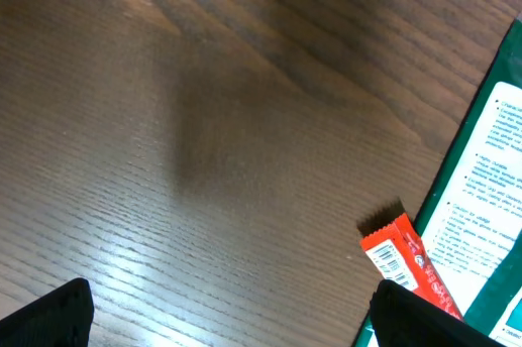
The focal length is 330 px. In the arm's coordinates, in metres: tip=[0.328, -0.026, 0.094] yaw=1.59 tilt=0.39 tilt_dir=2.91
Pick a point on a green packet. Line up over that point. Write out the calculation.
Green packet: pixel (484, 216)
Spot straight below the gripper: (211, 224)
Error right in the image ≈ 0.164 m
Error up in the image ≈ 0.007 m
Image right, in the arm's axes = (cos(yaw), sin(yaw)) = (cos(1.59), sin(1.59)) = (-0.019, 1.000)
Image up, in the arm's axes = (-sin(yaw), cos(yaw)) = (-1.000, -0.019)
Move = error right × image right + error up × image up = 0.164 × (-0.019, 1.000) + 0.007 × (-1.000, -0.019) = (-0.010, 0.164) m
Goal = tip + move = (0.328, -0.026) + (-0.010, 0.164) = (0.318, 0.138) m
Length of the move = √((-0.010)² + 0.164²) = 0.164 m
Already lined up (within 0.02 m)? 0.164 ≥ 0.02, so no
